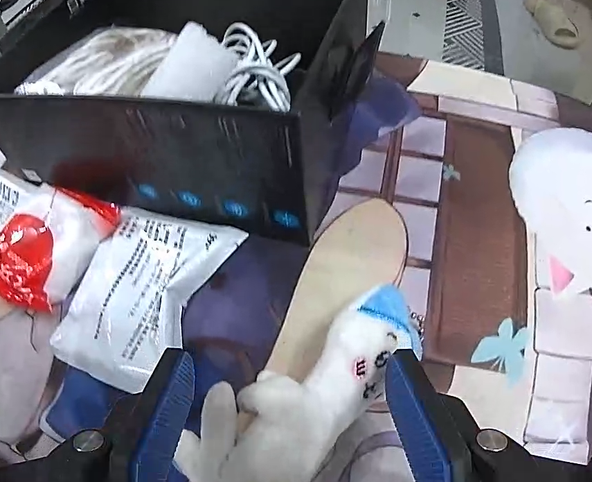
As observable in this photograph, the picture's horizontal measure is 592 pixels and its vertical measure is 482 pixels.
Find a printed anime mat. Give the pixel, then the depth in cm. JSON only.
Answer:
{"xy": [478, 190], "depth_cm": 19.0}

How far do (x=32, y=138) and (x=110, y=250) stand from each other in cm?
6.7

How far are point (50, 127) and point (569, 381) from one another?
0.24 metres

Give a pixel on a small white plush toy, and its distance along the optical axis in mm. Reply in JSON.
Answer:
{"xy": [305, 419], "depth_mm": 116}

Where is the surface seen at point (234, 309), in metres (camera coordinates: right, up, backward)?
(-0.025, -0.027, -0.167)

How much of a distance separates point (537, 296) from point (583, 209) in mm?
62

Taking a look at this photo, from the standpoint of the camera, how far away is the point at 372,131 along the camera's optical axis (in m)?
0.21

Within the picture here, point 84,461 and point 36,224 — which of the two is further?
point 36,224

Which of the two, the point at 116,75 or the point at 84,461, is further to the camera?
the point at 116,75

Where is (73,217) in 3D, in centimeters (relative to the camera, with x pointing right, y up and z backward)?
(-9.9, 1.1, -17.2)

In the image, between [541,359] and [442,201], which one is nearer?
[541,359]

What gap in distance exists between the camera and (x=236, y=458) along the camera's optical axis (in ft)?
0.36

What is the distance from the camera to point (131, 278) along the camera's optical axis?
0.555 ft

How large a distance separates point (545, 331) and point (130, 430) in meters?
0.16

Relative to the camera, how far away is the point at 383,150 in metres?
0.21

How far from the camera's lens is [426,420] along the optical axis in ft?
0.27

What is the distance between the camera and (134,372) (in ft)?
0.48

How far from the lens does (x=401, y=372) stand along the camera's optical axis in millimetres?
102

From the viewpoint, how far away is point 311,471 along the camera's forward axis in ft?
0.38

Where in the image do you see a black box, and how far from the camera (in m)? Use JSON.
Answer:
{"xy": [214, 162], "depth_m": 0.148}
